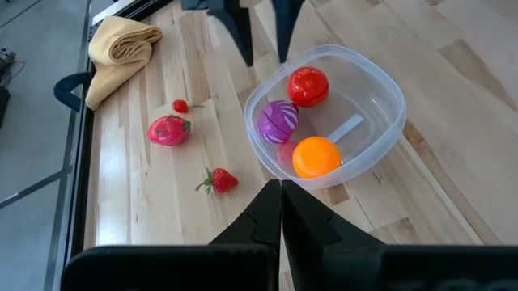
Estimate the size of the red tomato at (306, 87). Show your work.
Physical size ≈ 5.0 cm
Endpoints: (288, 87), (329, 87)
Size in pixels = 329 - 288 = 41 px
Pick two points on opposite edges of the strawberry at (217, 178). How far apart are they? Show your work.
Physical size ≈ 3.2 cm
Endpoints: (217, 168), (217, 192)
Size in pixels = 192 - 168 = 24 px
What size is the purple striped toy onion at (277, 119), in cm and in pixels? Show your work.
Physical size ≈ 5.4 cm
Endpoints: (277, 100), (277, 143)
Size in pixels = 143 - 100 = 43 px
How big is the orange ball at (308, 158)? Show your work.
Physical size ≈ 5.0 cm
Endpoints: (293, 165), (336, 147)
Size in pixels = √((336 - 293)² + (165 - 147)²) = 47 px
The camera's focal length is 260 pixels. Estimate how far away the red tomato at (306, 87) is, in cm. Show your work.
Depth = focal length · physical size / size in pixels = 260 · 5.0 / 41 = 31.7 cm
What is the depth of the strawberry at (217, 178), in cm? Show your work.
Depth = focal length · physical size / size in pixels = 260 · 3.2 / 24 = 34.7 cm
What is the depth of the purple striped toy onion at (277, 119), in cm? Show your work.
Depth = focal length · physical size / size in pixels = 260 · 5.4 / 43 = 32.7 cm
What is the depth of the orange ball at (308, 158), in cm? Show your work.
Depth = focal length · physical size / size in pixels = 260 · 5.0 / 47 = 27.7 cm
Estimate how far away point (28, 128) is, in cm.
251.9
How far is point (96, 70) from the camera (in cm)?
61.4
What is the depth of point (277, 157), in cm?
34.4
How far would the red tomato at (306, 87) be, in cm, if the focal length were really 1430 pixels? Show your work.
Depth = focal length · physical size / size in pixels = 1430 · 5.0 / 41 = 174.4 cm
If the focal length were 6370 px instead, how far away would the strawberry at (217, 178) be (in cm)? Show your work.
Depth = focal length · physical size / size in pixels = 6370 · 3.2 / 24 = 849.3 cm
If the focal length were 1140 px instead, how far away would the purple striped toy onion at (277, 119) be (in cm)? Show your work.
Depth = focal length · physical size / size in pixels = 1140 · 5.4 / 43 = 143.2 cm
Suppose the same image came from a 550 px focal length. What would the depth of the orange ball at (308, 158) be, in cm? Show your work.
Depth = focal length · physical size / size in pixels = 550 · 5.0 / 47 = 58.5 cm
